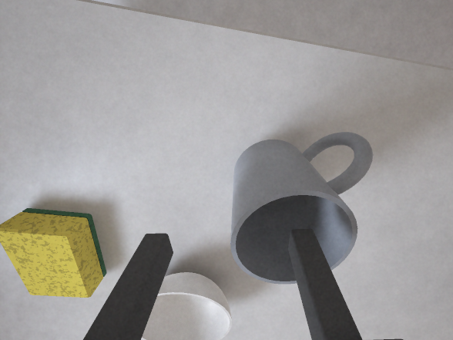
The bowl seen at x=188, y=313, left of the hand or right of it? Left.
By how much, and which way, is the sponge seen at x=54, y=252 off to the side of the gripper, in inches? 7.2 inches left.
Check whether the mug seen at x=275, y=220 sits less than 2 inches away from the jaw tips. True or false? False.
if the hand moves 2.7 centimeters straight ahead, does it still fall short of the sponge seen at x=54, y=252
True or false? True.
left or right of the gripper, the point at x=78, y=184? Left.
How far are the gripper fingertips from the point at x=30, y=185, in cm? 22.5 centimeters.
